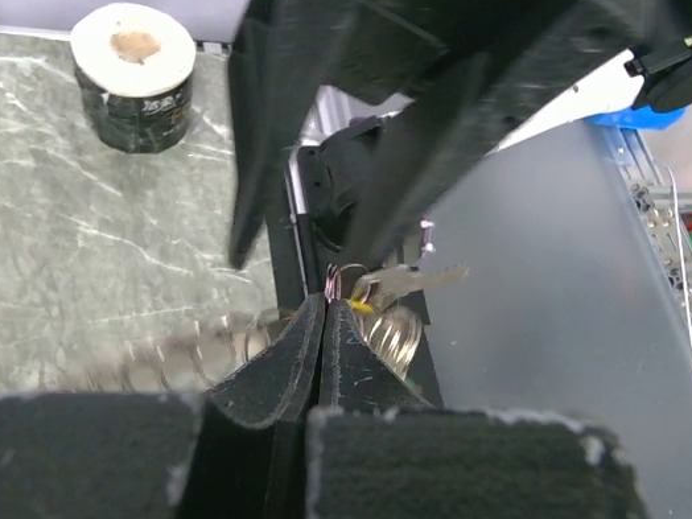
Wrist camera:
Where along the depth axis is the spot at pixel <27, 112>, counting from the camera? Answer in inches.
19.7 inches

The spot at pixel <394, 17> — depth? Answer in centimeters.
15.3 centimeters

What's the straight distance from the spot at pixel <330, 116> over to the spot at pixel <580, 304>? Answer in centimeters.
37.9 centimeters

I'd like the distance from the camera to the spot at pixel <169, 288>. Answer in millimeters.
479 millimeters

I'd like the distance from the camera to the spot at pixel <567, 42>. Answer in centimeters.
12.7 centimeters

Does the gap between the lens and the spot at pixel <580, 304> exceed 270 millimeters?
Yes

